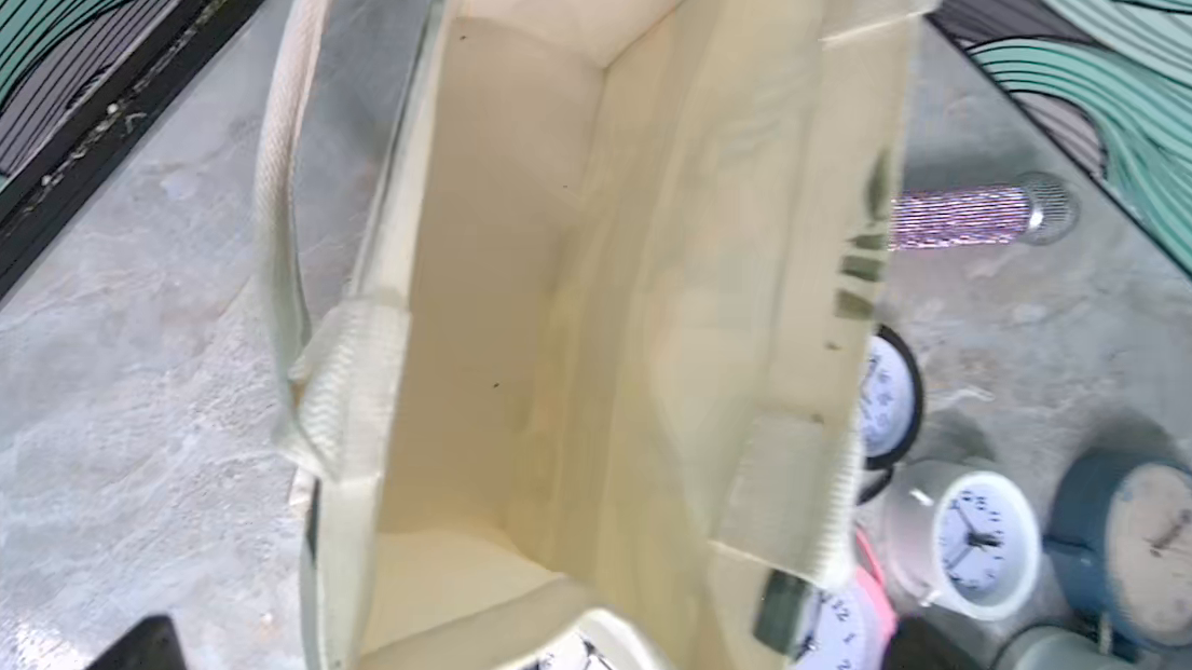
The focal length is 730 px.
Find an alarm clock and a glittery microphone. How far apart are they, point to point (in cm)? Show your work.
Alarm clock: at (1139, 536), depth ≈ 51.0 cm
Glittery microphone: at (995, 213), depth ≈ 50.1 cm
Gap across the image ≈ 23.9 cm
Depth gap = 51.0 − 50.1 = 0.9 cm
Straight-line distance = √(gap across the image² + depth gap²) = √(23.9² + 0.9²) = 23.9 cm
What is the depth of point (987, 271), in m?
0.540
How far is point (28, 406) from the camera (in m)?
0.360
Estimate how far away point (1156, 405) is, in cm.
56.7
